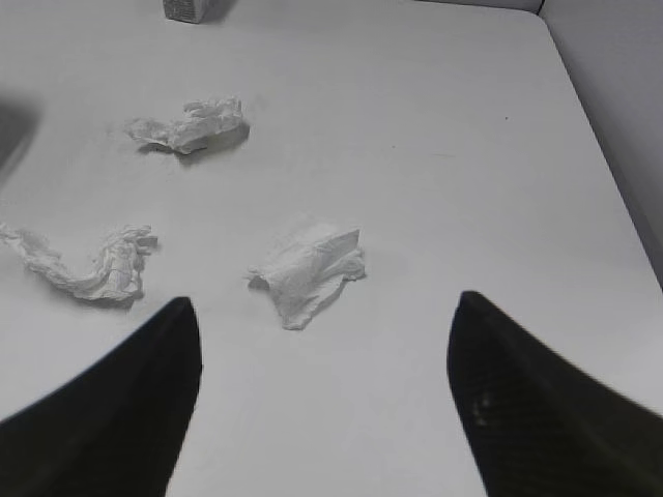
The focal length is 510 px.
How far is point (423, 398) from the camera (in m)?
0.318
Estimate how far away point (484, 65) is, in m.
0.568
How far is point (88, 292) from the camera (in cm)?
34.4
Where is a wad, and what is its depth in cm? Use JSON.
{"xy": [309, 266], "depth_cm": 36.2}
